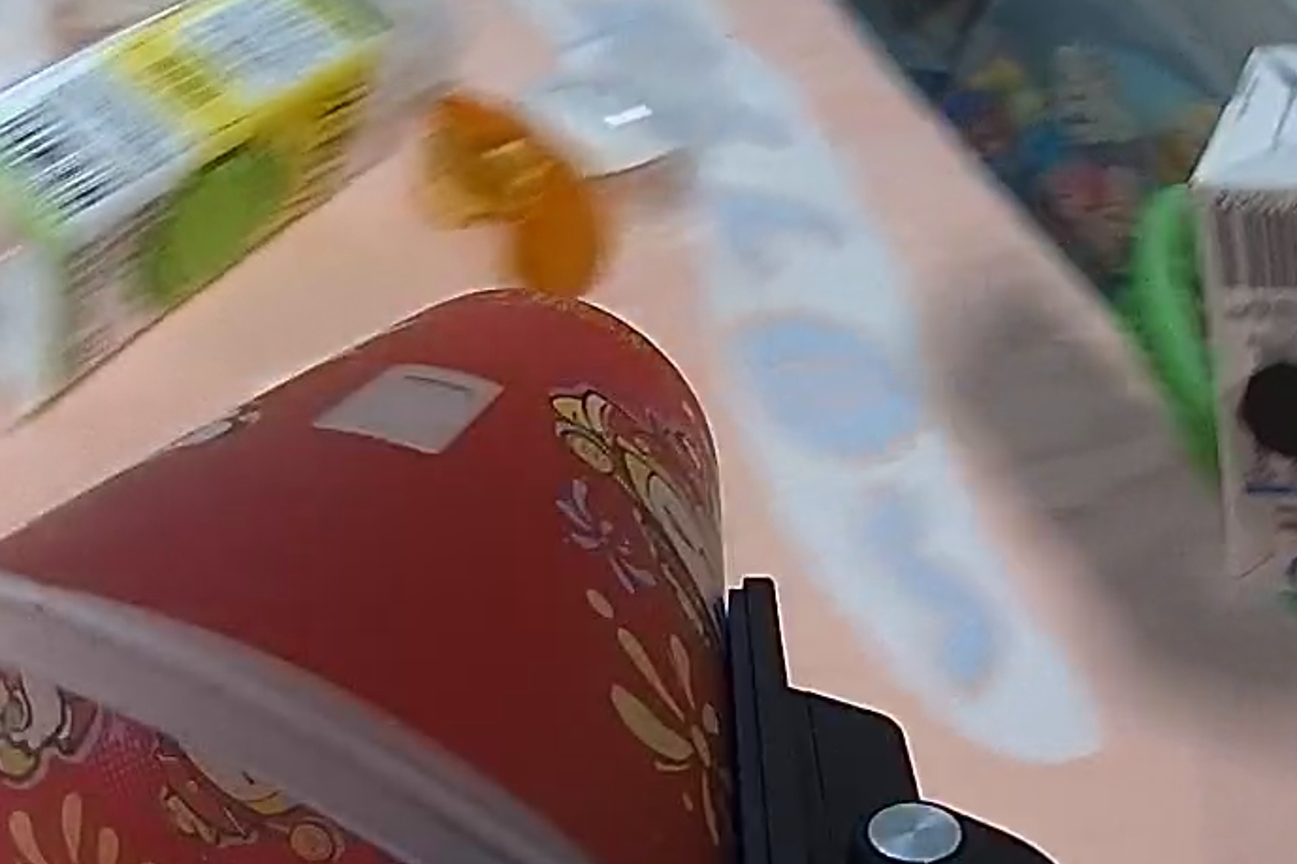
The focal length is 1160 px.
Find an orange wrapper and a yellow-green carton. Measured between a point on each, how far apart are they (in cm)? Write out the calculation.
Orange wrapper: at (507, 200), depth ≈ 28.4 cm
Yellow-green carton: at (181, 153), depth ≈ 20.8 cm
Gap across the image ≈ 5.3 cm
Depth gap = 28.4 − 20.8 = 7.6 cm
Distance = √(gap across the image² + depth gap²) = √(5.3² + 7.6²) = 9.3 cm
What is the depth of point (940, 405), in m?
0.34
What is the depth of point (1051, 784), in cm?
26.1
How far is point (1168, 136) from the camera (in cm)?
89.2
